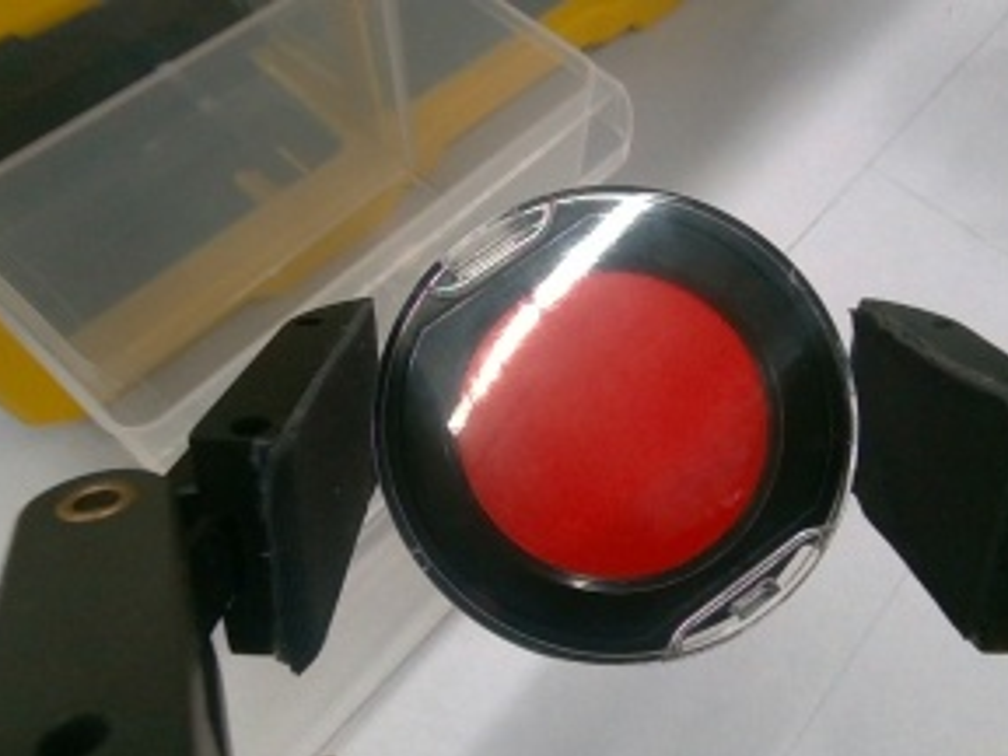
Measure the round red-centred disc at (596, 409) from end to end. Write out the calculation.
Physical size ≈ 3.6 cm
Edge pixels: (504, 317), (722, 535)
Apparent size = √((722 - 504)² + (535 - 317)²) = 308 px
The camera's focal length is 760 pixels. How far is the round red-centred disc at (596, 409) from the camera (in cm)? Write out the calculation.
Distance from the camera = focal length × physical size / apparent size = 760 × 3.6 / 308 = 8.9 cm
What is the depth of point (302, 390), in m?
0.08
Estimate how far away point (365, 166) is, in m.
0.24
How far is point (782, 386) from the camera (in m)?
0.09
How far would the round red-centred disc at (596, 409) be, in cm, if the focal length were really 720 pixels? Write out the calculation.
Distance from the camera = focal length × physical size / apparent size = 720 × 3.6 / 308 = 8.4 cm
